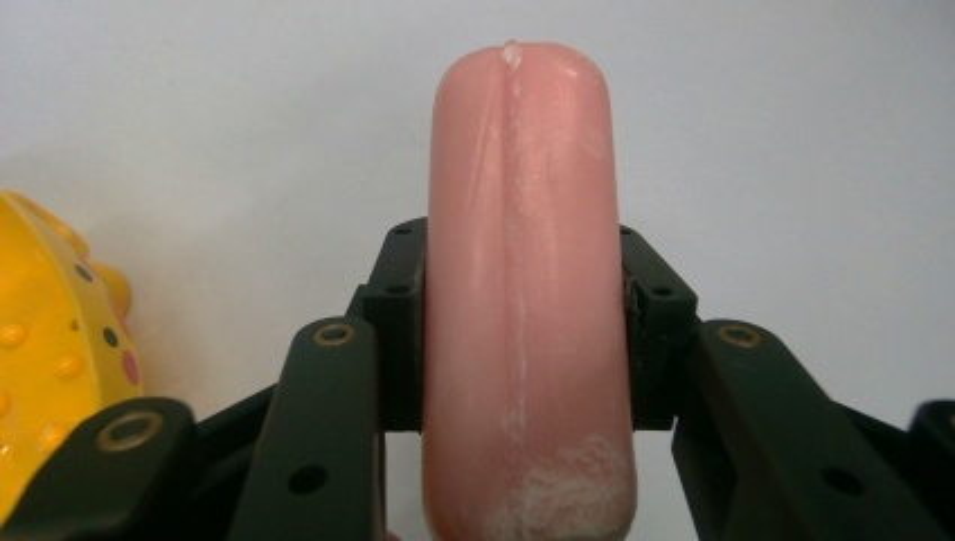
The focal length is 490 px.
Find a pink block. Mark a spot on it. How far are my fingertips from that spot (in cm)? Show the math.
Where the fingertips would meet: at (499, 249), depth: about 10.8 cm
Pink block: at (528, 436), depth: about 7.3 cm
Forward = object depth - fingertip depth = 7.3 - 10.8 = -3.5 cm
Right of the fingertips: about 0.3 cm
Down from the fingertips: about 2.9 cm
Distance = sqrt(forward^2 + right^2 + down^2) = sqrt((-3.5)^2 + 0.3^2 + 2.9^2) = 4.6 cm
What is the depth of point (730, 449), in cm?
6.2
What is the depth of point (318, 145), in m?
0.21
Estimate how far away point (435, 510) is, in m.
0.08
